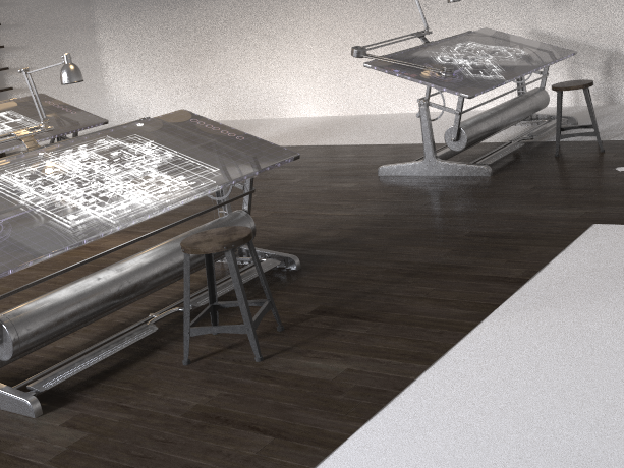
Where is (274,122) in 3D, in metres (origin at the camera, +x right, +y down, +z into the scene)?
(-0.45, -1.32, 10.67)

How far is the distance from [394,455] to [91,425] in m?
1.28

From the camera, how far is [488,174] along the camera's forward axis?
6.44m

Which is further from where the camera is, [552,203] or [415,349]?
[552,203]

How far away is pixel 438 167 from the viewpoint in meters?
6.69

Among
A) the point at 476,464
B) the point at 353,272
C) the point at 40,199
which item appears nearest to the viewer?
the point at 476,464

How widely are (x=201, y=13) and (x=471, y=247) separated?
722 cm

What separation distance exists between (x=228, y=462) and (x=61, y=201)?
5.36 feet

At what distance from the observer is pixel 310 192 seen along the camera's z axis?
6848 millimetres

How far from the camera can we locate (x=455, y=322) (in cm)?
401

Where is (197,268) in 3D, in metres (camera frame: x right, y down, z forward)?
(-0.63, 0.18, 5.13)

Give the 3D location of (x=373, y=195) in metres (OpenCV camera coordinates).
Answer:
(0.44, -0.27, 6.45)

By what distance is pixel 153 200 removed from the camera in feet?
14.2

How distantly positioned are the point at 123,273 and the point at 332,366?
1.22m

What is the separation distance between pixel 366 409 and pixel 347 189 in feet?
11.5

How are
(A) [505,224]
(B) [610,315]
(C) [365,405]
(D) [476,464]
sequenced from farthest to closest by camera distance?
(A) [505,224] → (B) [610,315] → (C) [365,405] → (D) [476,464]

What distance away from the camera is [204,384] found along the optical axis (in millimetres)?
3853

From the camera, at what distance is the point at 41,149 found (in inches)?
187

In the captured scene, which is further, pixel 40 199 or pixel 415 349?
pixel 40 199

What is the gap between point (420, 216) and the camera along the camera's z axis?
226 inches

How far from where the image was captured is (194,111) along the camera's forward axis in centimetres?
1179

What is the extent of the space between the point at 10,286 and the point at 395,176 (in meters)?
2.85

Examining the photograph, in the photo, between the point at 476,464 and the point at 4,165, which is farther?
the point at 4,165
